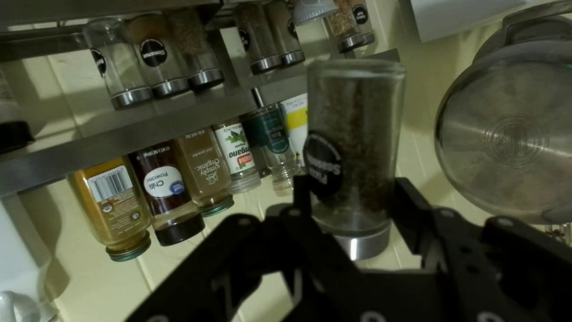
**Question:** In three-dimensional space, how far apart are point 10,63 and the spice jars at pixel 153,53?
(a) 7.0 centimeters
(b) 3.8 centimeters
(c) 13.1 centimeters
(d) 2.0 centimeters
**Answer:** c

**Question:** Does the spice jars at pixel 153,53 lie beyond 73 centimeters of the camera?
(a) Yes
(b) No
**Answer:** b

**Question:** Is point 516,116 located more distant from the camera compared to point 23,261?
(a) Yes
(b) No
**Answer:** a

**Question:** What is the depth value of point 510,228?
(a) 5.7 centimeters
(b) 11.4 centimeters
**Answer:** b

